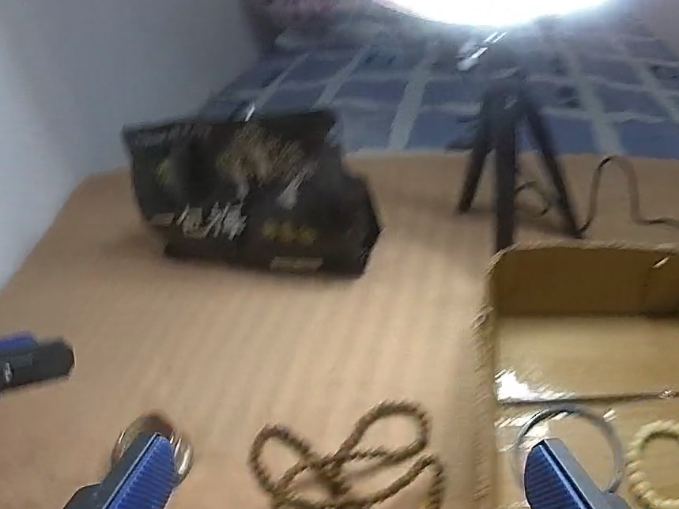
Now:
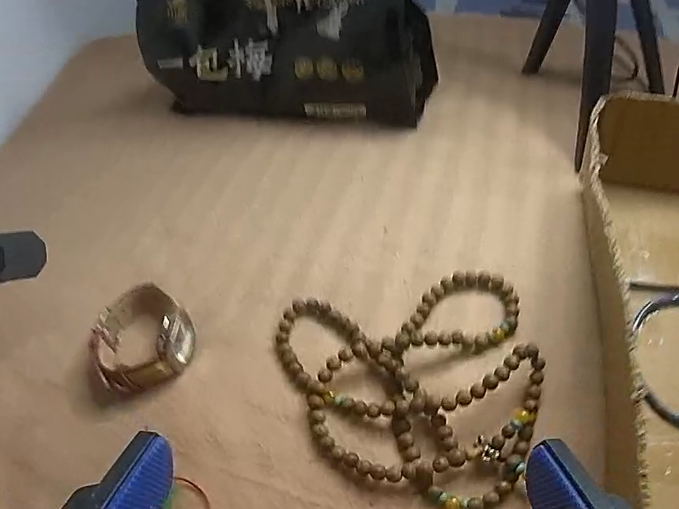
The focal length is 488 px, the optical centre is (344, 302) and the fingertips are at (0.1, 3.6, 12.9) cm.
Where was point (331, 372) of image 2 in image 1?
[290, 478]
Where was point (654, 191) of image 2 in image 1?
[553, 317]
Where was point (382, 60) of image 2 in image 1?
[329, 224]
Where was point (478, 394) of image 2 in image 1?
[395, 491]
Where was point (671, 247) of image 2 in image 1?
[561, 365]
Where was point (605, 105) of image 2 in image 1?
[500, 259]
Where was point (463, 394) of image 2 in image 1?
[384, 492]
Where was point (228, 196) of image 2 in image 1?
[213, 338]
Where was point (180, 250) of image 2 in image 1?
[178, 383]
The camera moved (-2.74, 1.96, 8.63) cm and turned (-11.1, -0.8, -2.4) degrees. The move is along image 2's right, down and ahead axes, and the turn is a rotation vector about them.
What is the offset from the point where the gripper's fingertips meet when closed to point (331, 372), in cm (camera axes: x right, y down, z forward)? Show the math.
Match in image 1: (290, 478)
Lens distortion: too large to triangulate
Depth ~ 21.3 cm
Right of the camera = (x - centre x) * depth / focal length = (331 - 344) * 21.3 / 488 = -0.6 cm
Down from the camera = (y - centre y) * depth / focal length = (372 - 302) * 21.3 / 488 = 3.1 cm
Offset = (right, down, depth) - fingertips = (-0.6, 3.1, 21.3) - (0.1, 3.6, 12.9) = (-0.7, -0.5, 8.4) cm
Between the fingers? no
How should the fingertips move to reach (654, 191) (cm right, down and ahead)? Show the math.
Match in image 1: (553, 317)
Lens distortion: too large to triangulate
Depth ~ 24.8 cm
Right of the camera ~ 18.8 cm
Down from the camera ~ -6.7 cm
Offset = (right, down, depth) - fingertips = (18.8, -6.7, 24.8) - (0.1, 3.6, 12.9) = (18.7, -10.3, 11.9) cm
Between the fingers? no
